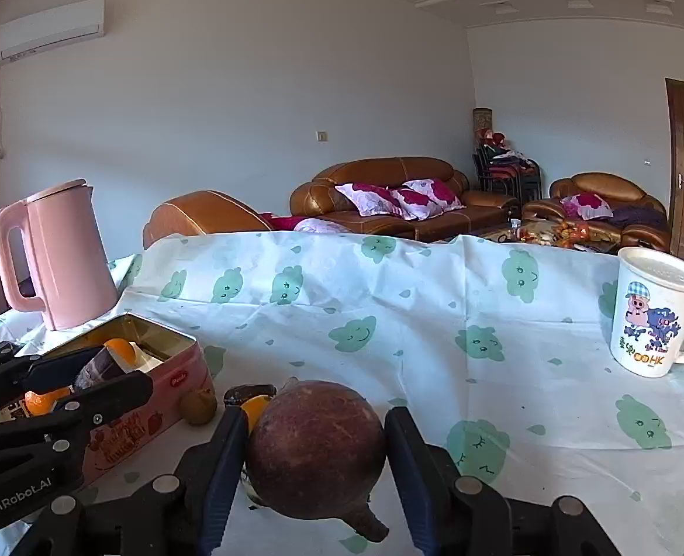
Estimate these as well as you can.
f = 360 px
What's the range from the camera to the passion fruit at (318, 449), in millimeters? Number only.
91
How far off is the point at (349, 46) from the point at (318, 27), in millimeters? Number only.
375
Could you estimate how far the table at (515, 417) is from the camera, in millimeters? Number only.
216
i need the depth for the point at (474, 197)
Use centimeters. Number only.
341.5
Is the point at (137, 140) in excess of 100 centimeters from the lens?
Yes.
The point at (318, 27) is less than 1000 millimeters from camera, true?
No.
